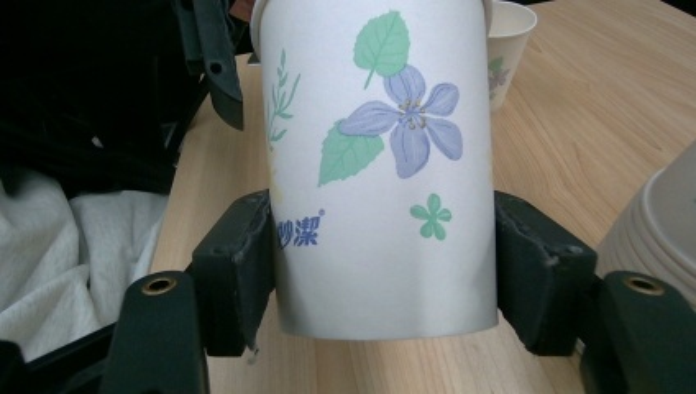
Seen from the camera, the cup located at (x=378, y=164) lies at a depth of 7.0 cm.
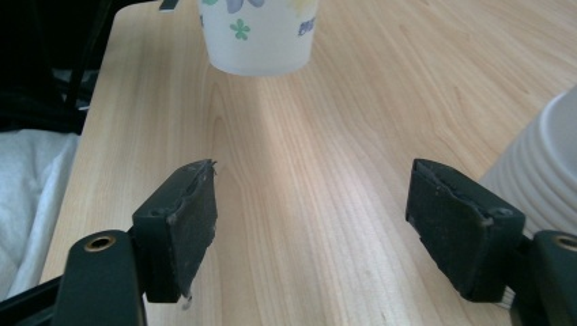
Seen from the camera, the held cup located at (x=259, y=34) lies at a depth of 12.4 cm.
